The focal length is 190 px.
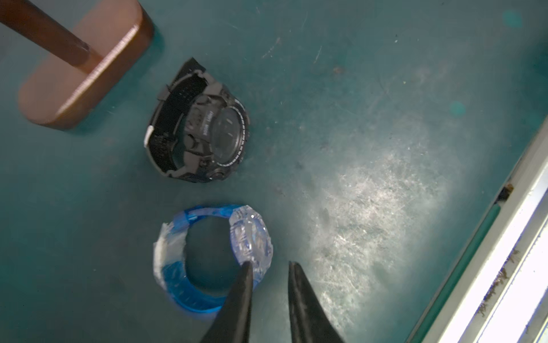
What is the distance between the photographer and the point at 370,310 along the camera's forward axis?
0.132 m

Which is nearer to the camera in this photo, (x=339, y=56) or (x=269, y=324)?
(x=269, y=324)

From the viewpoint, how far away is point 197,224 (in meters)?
0.146

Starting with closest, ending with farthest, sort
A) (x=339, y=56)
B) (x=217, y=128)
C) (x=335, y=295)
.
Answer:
1. (x=217, y=128)
2. (x=335, y=295)
3. (x=339, y=56)

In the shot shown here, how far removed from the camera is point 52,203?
154mm

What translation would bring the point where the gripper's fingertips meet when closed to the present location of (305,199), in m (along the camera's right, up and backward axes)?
(0.026, 0.027, -0.048)

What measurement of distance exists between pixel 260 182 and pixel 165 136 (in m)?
0.078

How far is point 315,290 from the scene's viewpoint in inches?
5.32

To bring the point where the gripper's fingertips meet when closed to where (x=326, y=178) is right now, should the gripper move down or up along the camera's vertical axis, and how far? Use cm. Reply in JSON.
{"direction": "up", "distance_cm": 4.1}

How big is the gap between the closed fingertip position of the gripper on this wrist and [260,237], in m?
0.034

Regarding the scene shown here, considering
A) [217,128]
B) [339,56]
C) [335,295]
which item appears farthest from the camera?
[339,56]

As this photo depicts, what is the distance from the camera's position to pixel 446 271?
0.433ft

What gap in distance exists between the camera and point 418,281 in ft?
0.434

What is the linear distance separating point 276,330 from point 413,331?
0.092 metres

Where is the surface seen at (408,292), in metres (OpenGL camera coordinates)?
(0.095, -0.081, -0.132)

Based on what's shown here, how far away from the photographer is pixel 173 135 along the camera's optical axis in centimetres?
15.0

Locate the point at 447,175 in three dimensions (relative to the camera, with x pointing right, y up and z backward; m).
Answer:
(0.129, -0.007, -0.139)

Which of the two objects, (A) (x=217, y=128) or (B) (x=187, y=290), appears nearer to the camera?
(A) (x=217, y=128)

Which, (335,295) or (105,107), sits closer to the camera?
(335,295)

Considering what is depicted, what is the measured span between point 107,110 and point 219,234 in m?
0.136

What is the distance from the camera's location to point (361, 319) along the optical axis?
0.431 ft

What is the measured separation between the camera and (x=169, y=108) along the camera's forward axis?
14.1cm

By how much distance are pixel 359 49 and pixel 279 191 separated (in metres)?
0.125

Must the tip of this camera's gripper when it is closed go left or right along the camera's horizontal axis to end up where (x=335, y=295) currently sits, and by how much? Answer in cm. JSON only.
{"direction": "right", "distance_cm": 4.5}

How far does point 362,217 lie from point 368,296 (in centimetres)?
5.0

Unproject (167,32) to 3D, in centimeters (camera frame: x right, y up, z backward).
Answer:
(-8.9, 10.9, -16.6)

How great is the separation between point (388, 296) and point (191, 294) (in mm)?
137
